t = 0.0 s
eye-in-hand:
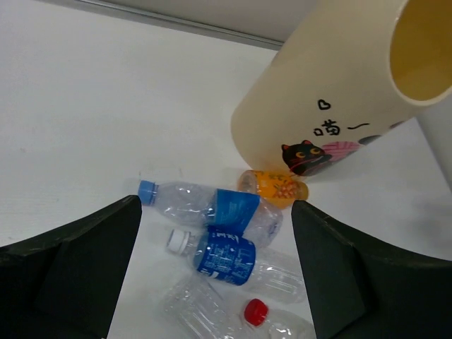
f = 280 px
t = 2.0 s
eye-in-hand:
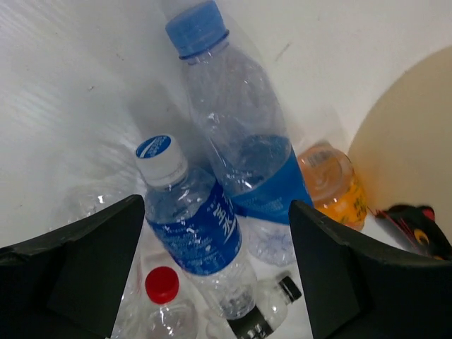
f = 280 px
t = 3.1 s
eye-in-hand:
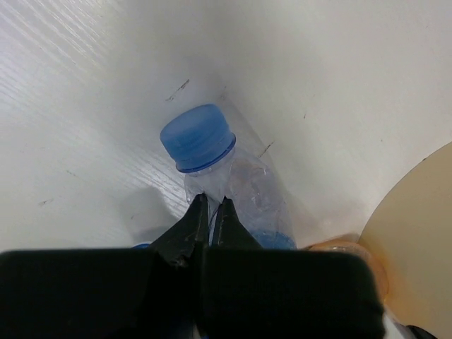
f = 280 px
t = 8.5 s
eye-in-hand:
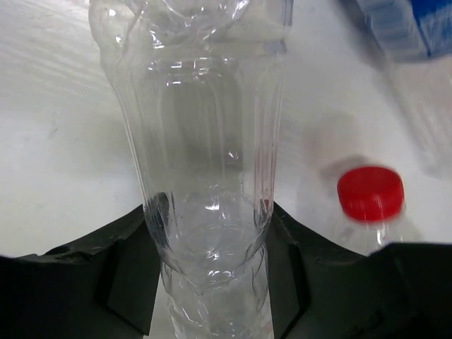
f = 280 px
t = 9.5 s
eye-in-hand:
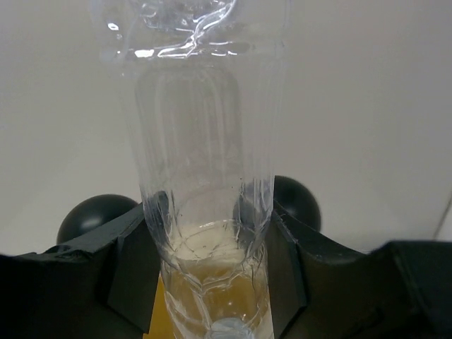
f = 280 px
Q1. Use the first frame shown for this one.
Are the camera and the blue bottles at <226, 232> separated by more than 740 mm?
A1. No.

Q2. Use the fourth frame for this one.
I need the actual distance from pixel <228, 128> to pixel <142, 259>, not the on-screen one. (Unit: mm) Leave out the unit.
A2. 82

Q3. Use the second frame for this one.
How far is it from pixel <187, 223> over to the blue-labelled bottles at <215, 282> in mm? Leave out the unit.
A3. 83

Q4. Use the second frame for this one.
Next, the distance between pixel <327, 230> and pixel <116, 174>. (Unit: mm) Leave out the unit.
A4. 174

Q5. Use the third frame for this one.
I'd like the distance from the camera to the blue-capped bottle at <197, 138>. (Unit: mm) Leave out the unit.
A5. 148

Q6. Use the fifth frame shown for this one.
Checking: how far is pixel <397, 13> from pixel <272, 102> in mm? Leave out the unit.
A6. 224

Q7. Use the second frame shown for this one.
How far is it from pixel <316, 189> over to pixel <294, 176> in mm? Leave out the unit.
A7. 50

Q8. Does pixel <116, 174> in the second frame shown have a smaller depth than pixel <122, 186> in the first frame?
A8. Yes.

